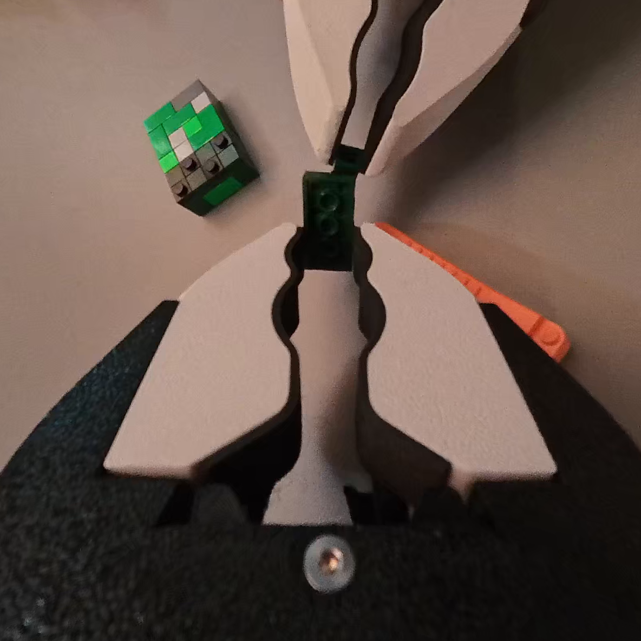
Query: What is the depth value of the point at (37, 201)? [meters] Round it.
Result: 0.22 meters
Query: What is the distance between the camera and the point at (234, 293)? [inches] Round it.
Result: 4 inches
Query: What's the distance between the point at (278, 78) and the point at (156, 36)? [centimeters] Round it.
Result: 8 centimeters
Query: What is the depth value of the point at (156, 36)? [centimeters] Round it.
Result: 21 centimeters
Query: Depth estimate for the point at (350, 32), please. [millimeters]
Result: 104 millimeters
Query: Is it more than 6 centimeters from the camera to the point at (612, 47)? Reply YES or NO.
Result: YES
